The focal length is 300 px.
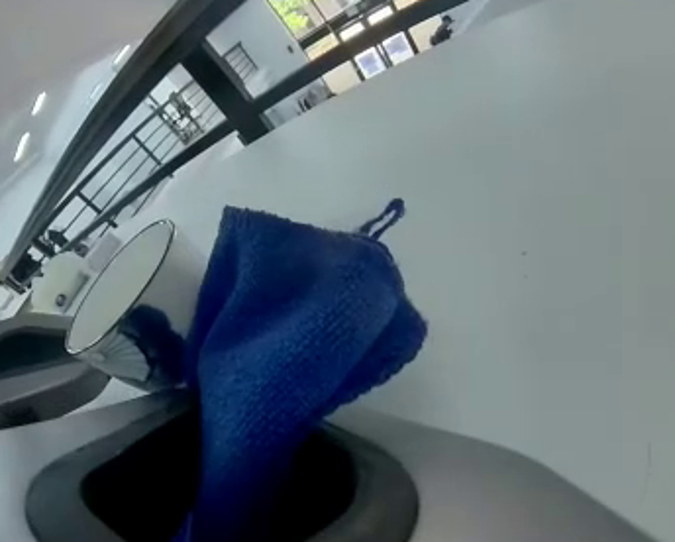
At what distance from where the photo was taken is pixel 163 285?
9.8cm

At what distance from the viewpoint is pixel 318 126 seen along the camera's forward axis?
350 mm

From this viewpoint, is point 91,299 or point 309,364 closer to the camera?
point 309,364

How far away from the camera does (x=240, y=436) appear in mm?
77

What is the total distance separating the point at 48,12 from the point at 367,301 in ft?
15.589

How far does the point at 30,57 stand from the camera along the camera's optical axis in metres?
1.731

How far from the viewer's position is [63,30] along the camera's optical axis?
196.5cm

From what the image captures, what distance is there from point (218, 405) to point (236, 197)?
307 mm

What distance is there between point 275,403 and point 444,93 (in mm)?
299

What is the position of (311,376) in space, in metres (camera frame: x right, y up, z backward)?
(-0.006, -0.030, -0.083)

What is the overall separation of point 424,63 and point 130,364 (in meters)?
0.407

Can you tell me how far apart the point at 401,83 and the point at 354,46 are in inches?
7.45

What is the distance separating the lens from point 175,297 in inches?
4.00

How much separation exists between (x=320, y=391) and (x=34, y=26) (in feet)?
15.302

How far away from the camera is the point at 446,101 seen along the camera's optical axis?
0.839 feet

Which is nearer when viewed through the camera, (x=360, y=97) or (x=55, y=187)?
(x=360, y=97)

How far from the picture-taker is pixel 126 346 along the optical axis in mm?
93

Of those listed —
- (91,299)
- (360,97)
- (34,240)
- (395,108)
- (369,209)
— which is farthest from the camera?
(34,240)

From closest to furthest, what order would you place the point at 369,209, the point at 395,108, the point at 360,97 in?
the point at 369,209, the point at 395,108, the point at 360,97

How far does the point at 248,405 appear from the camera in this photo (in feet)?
0.257

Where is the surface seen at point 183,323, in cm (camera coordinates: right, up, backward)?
(-5.8, -2.1, -10.4)

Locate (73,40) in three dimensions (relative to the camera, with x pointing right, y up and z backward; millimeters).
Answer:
(-3208, 3144, -2178)

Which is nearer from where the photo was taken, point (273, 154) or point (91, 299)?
point (91, 299)
